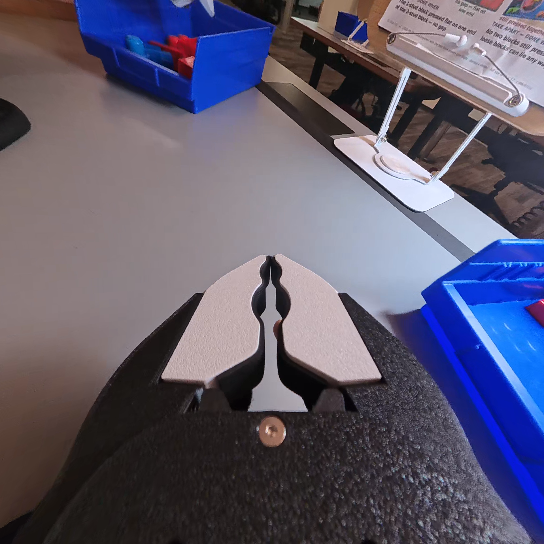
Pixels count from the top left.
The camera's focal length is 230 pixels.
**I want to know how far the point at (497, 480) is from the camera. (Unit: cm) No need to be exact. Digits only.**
18

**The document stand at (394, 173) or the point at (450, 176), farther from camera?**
point at (450, 176)

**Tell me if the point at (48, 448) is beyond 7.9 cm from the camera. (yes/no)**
yes

